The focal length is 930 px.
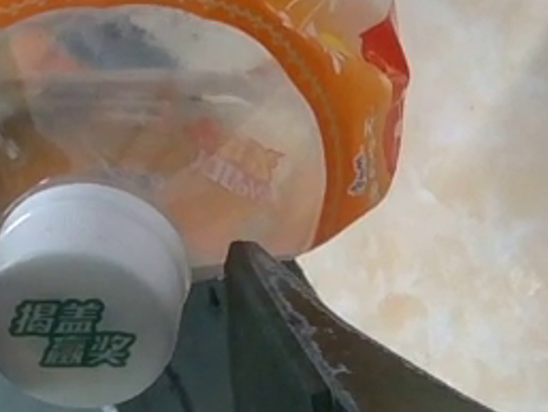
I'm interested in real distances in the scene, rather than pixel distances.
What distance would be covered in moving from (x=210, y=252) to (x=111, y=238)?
4.1cm

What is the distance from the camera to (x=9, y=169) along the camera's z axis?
160mm

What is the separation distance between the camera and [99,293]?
0.416ft

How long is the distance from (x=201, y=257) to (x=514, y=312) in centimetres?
18.9

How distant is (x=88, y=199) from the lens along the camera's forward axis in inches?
5.14

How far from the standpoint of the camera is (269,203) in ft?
0.561

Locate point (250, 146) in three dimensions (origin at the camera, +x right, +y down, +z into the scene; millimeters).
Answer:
(-5, -11, 167)

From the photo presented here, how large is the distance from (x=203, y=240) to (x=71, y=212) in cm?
4.0

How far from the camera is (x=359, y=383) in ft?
0.302

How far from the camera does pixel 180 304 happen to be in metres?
0.132

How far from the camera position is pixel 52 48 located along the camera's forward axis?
0.522 ft

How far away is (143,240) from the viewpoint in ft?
0.426

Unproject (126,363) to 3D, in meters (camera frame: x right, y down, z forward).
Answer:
(-0.021, 0.022, 0.132)

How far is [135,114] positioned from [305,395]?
84 millimetres

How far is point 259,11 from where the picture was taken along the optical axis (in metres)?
0.163

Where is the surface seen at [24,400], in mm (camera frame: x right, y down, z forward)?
(-164, 127, 598)
